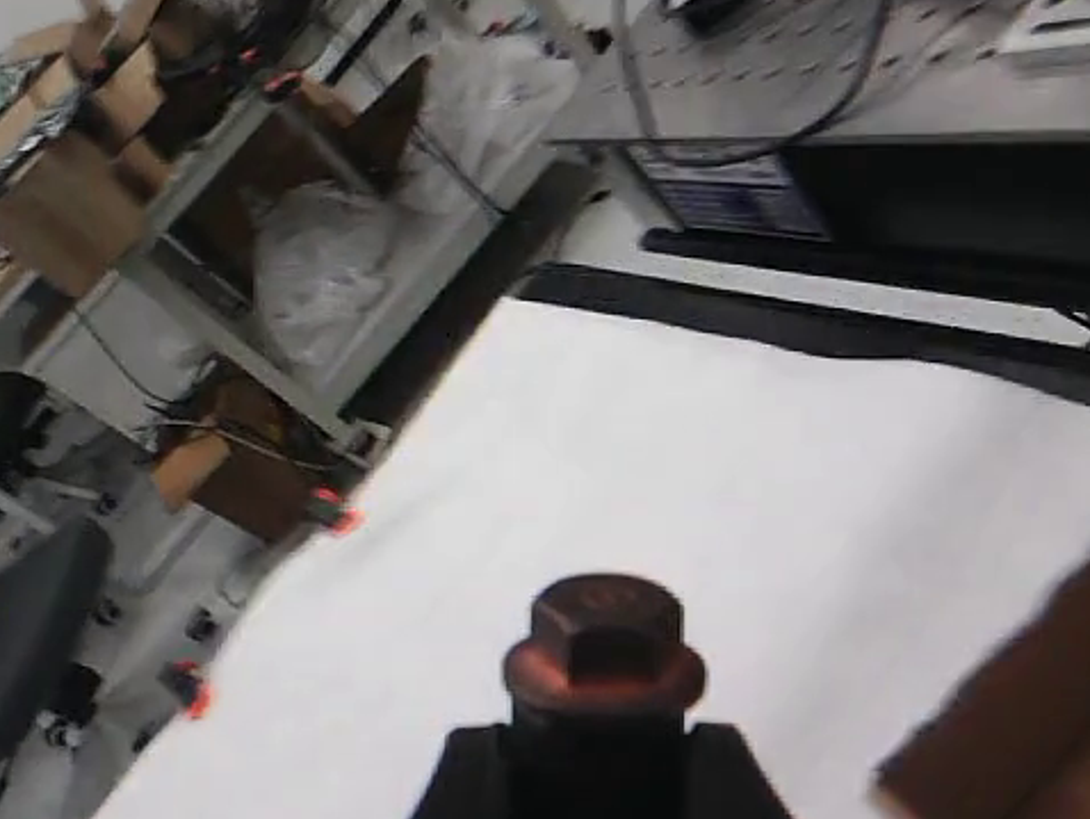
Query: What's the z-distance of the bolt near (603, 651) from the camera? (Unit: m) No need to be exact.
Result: 0.10
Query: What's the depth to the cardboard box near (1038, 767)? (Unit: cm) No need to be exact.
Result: 29
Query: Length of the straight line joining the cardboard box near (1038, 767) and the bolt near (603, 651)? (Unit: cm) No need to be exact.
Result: 23
